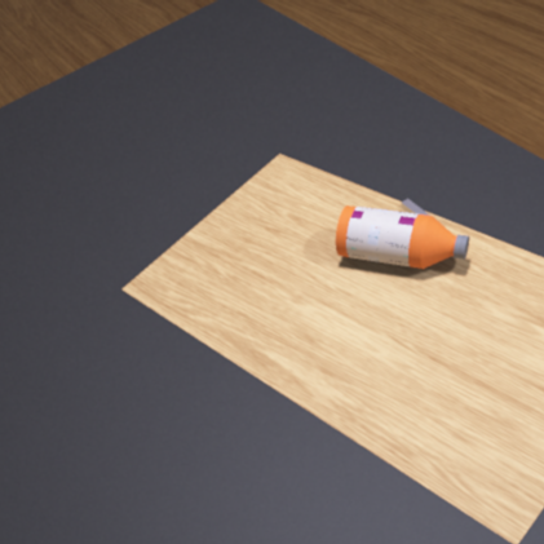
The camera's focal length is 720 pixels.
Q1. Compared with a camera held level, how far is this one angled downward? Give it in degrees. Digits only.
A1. 45

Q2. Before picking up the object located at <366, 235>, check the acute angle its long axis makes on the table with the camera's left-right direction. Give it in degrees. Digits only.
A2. 22

